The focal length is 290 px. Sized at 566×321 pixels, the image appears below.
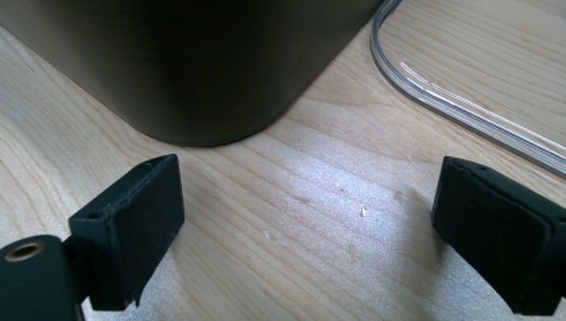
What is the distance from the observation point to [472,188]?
0.072 meters

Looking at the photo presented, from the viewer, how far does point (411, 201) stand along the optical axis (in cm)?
10.0

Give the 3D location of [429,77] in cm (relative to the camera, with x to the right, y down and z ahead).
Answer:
(6.2, -3.5, 12.4)

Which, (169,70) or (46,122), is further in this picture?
(46,122)

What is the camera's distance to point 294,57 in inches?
3.65

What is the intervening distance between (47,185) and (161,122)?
0.049 m

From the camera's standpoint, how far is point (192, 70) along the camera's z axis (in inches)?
2.89

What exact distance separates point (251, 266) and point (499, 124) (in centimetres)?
10.7

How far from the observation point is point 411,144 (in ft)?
0.361

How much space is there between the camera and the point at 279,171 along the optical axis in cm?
10.5

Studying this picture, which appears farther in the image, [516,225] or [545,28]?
[545,28]

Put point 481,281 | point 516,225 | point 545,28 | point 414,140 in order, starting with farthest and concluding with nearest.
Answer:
point 545,28
point 414,140
point 481,281
point 516,225

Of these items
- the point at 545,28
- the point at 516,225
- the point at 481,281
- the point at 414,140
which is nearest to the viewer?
the point at 516,225

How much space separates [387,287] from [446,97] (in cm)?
7.9

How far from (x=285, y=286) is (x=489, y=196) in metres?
0.060

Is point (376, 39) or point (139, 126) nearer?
point (139, 126)

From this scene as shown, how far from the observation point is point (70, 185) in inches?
4.01

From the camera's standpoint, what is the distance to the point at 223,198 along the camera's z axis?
0.100 m

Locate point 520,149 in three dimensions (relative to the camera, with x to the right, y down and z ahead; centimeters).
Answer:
(8.8, -0.4, 10.8)

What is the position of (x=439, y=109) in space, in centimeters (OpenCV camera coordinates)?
(6.2, -2.0, 11.5)

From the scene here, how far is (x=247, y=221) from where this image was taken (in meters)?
0.097

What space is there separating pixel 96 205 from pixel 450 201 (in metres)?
0.087
